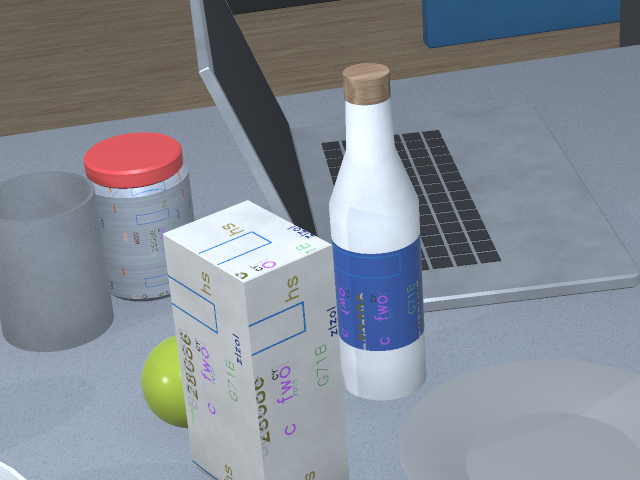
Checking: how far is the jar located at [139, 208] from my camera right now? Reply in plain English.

The depth at the jar located at [139, 208] is 115.6 centimeters.

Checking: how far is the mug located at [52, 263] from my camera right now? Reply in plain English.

The depth at the mug located at [52, 263] is 110.9 centimeters.

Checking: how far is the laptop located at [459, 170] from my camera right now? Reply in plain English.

The depth at the laptop located at [459, 170] is 134.5 centimeters.

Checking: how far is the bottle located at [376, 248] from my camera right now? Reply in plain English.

The depth at the bottle located at [376, 248] is 99.8 centimeters.

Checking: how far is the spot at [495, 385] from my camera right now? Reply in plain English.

The depth at the spot at [495, 385] is 103.3 centimeters.

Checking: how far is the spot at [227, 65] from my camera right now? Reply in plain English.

The depth at the spot at [227, 65] is 115.6 centimeters.

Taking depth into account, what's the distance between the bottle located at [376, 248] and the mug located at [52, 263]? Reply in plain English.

The bottle located at [376, 248] and the mug located at [52, 263] are 25.7 centimeters apart.

